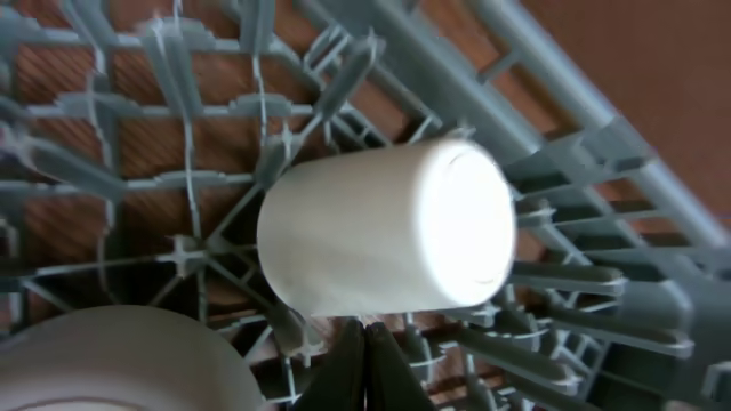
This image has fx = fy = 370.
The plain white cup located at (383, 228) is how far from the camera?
Approximately 5 in.
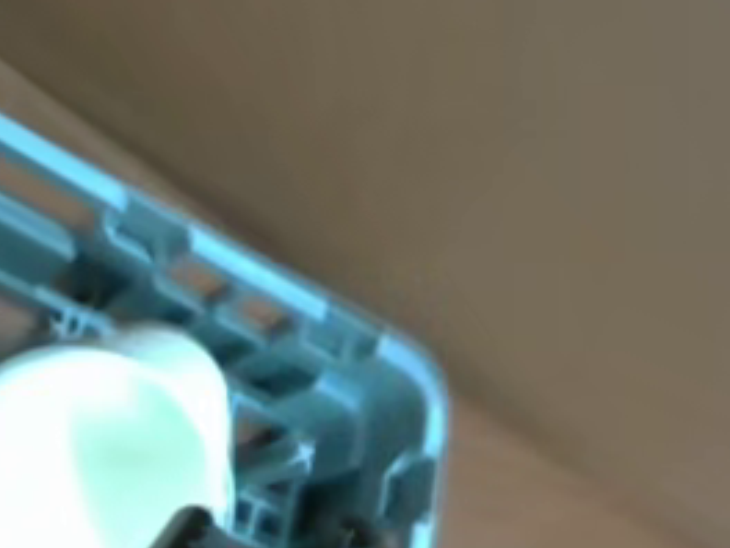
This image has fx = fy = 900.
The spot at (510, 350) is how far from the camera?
Approximately 20 in.
